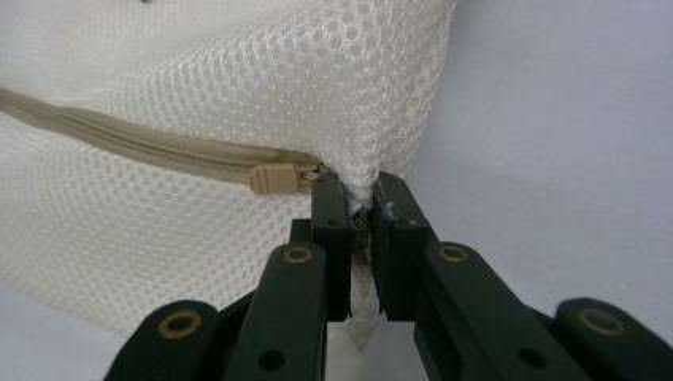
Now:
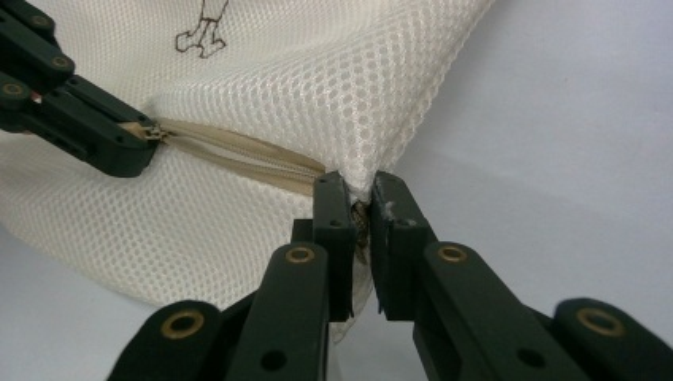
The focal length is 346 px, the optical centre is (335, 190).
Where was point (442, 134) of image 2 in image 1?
[454, 73]
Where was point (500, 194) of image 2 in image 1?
[535, 150]
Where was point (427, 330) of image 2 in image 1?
on the gripper
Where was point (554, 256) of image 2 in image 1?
[610, 229]
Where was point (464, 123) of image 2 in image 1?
[483, 56]
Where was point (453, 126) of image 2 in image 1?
[468, 62]
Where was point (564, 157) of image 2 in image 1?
[623, 95]
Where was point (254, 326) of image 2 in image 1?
on the gripper
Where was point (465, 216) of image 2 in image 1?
[488, 182]
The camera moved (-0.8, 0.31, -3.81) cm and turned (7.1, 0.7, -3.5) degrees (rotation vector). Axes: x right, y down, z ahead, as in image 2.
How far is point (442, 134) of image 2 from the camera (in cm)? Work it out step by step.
In image 1: (454, 73)
Lens distortion: small
Corrected for the turn = (454, 73) rotated by (-7.1, -0.7, 3.5) degrees = (451, 126)
Parallax in x = 451 − 442 = 9 px, too small to triangulate
Depth by eye ≈ 17.7 cm
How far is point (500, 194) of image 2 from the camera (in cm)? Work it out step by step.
In image 1: (535, 150)
Lens distortion: small
Corrected for the turn = (535, 150) rotated by (-7.1, -0.7, 3.5) degrees = (529, 205)
Parallax in x = 529 − 500 = 29 px
Pixels from centre = 529 − 335 = 194 px
Depth = (focal length × move right − pixels from centre × move ahead) ÷ parallax = (346 × (-0.8) − 194 × (-3.81)) ÷ 29 = (-276.8 − (-739.14)) ÷ 29 = 462.34 ÷ 29 = 15.9 cm
